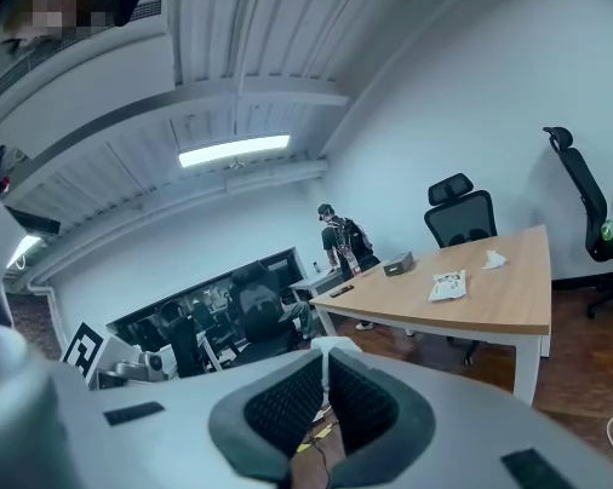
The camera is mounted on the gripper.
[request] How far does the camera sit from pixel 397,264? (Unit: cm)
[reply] The depth is 91.5 centimetres.
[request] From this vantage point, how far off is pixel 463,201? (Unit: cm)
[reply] The depth is 107.4 centimetres.
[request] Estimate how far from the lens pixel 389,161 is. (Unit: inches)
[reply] The camera is 77.9 inches from pixel 389,161.
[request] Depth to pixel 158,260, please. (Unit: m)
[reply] Somewhere near 2.598 metres.
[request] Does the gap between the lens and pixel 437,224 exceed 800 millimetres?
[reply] Yes.
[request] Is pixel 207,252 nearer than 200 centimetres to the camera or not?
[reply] No.
